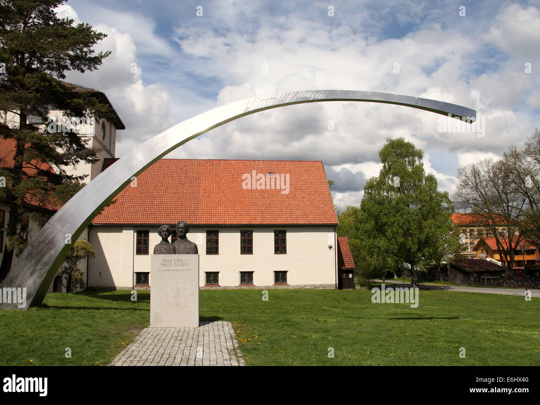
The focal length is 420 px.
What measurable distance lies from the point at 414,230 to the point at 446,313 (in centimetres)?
1612

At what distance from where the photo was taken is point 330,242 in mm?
31499

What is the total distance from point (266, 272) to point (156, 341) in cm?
2203

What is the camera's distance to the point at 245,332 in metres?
10.4

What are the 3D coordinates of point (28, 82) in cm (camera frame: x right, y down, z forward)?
(-893, -442, 1558)

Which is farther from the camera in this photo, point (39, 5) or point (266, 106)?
point (39, 5)

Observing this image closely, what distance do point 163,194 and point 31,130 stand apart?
15.6 m

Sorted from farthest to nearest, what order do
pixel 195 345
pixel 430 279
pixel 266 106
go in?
1. pixel 430 279
2. pixel 266 106
3. pixel 195 345

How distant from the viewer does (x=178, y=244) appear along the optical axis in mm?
11437

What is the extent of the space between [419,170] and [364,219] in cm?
570

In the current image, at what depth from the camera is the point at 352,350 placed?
8415mm

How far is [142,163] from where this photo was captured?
1109 centimetres

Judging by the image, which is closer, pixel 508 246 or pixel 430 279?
pixel 508 246

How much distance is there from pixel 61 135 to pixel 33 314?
25.3ft

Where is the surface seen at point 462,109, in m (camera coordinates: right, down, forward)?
(4.89, -2.37, 10.83)

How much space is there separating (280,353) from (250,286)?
74.4ft

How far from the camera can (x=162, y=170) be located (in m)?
34.0

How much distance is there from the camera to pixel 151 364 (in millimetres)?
6946

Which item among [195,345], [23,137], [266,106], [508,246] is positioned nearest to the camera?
[195,345]

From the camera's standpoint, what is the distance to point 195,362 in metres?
7.27

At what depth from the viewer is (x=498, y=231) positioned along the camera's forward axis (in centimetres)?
4370

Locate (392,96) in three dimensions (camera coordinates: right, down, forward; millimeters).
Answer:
(3284, -2839, 11385)
